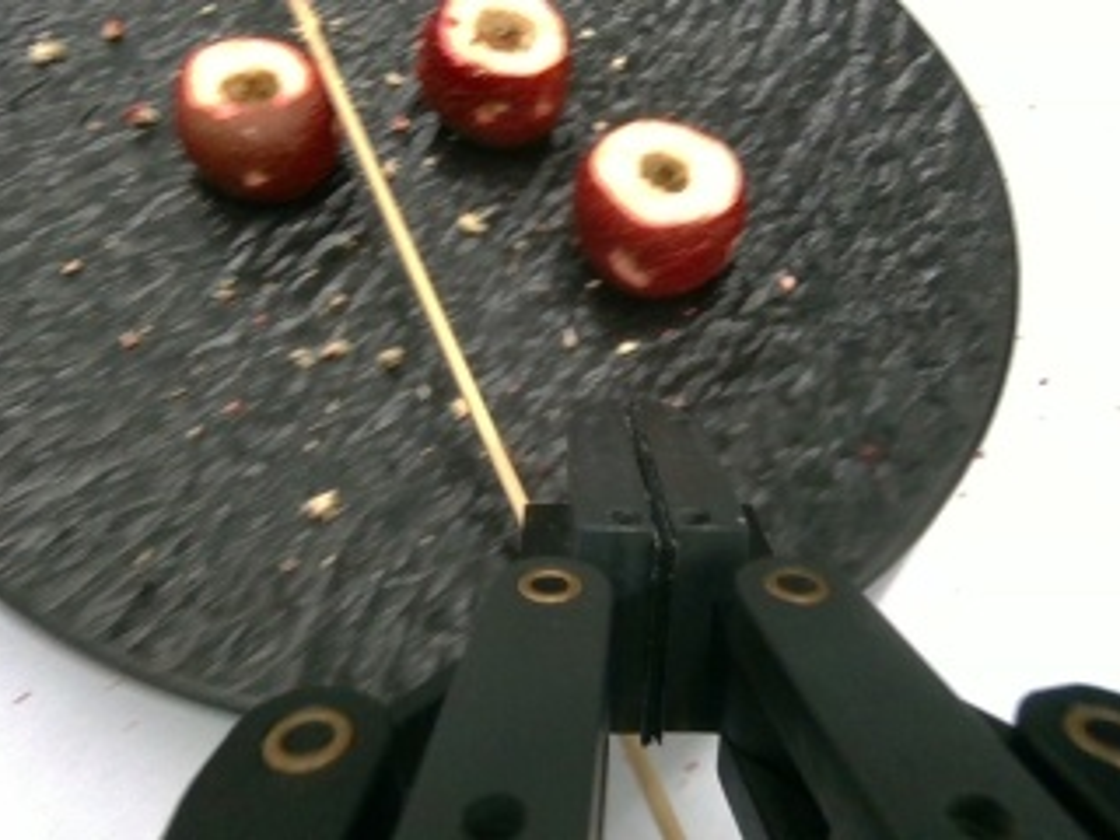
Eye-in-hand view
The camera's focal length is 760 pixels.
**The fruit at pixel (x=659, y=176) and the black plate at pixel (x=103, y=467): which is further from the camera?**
The fruit

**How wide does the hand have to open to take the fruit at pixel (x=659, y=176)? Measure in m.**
0.029 meters

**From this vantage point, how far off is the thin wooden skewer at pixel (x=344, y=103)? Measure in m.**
0.154 meters

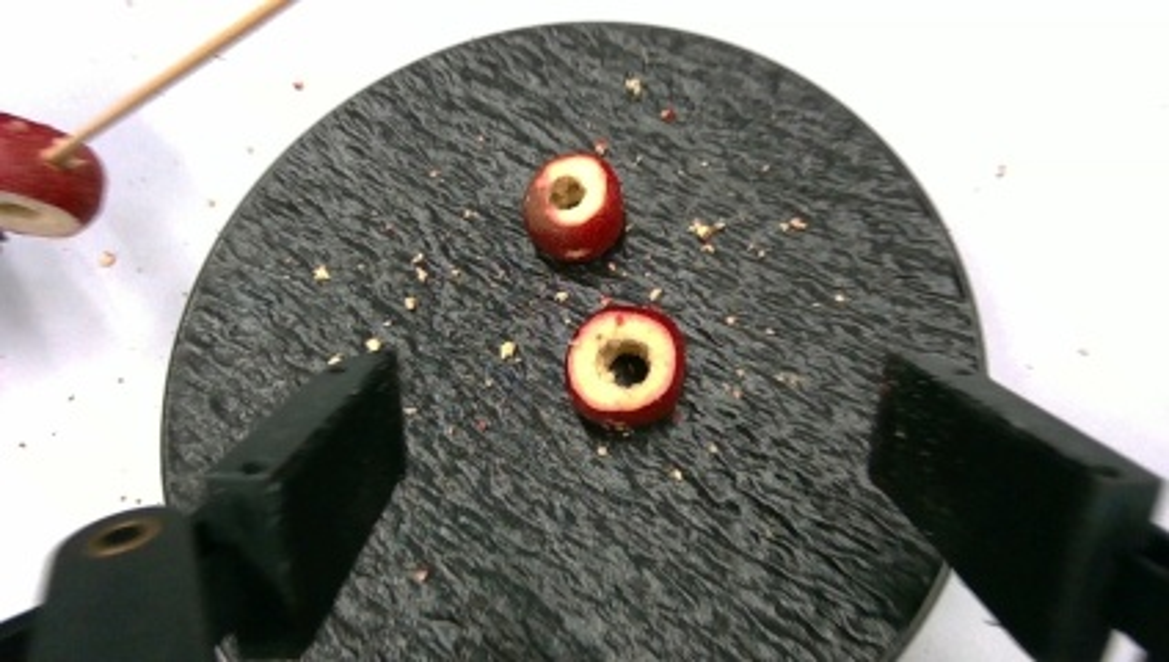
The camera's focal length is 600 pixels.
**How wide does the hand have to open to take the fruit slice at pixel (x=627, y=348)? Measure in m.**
0.028 meters

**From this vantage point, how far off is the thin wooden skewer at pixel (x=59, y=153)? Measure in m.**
0.139 meters

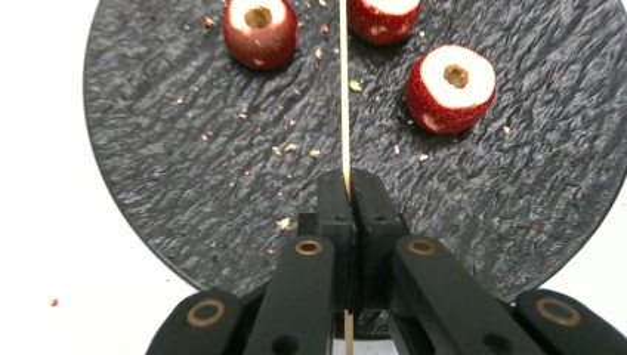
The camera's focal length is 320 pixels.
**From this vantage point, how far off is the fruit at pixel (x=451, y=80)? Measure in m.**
0.117 meters

